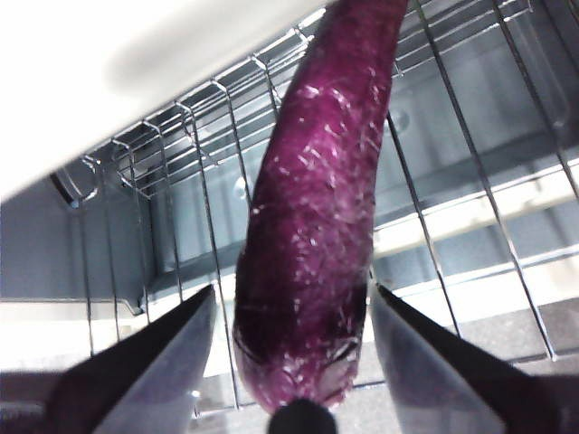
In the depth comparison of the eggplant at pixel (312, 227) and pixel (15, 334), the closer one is the eggplant at pixel (312, 227).
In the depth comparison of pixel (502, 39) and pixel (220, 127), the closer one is pixel (502, 39).
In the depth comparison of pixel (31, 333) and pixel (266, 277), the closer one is pixel (266, 277).
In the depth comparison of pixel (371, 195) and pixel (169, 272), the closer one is pixel (371, 195).
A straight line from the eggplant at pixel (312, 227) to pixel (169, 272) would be 177 mm long.
